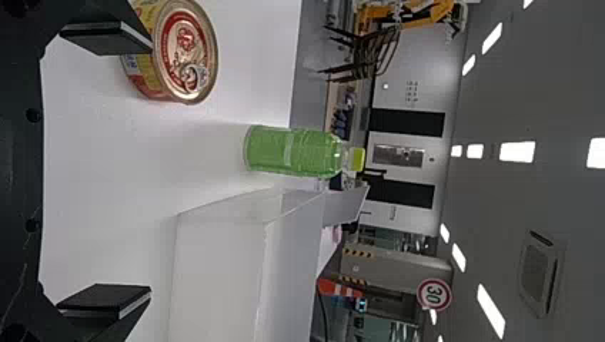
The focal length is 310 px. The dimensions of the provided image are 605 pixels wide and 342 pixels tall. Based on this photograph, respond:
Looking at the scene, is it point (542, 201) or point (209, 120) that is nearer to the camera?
point (209, 120)

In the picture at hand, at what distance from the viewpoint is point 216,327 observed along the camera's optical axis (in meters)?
0.276

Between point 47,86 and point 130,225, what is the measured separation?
11.2cm

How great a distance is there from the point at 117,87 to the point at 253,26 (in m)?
0.230

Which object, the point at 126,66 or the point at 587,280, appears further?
the point at 587,280

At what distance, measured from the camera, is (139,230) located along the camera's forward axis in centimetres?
24.5

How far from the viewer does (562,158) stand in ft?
10.713

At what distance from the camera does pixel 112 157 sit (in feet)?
0.701

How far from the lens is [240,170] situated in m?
0.403

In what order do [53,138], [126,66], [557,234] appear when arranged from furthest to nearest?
[557,234] → [126,66] → [53,138]

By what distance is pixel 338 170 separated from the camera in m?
0.397

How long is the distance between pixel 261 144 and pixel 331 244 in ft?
5.163

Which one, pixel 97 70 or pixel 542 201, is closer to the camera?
pixel 97 70

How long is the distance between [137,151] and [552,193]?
4254 millimetres

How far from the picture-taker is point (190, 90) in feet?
0.773

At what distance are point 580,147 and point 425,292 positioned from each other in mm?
2623

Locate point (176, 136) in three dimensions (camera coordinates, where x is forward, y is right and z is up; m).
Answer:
(0.276, -0.113, 0.030)

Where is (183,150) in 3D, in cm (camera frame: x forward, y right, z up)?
(28.7, -11.1, 1.8)

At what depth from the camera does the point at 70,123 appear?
183 mm

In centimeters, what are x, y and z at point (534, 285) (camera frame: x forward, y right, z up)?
(348.5, 263.9, -132.5)

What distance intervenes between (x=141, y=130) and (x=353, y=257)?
8.545 meters

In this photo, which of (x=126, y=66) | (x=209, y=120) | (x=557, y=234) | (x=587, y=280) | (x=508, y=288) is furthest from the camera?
(x=508, y=288)

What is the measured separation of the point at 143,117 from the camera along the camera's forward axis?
0.775ft
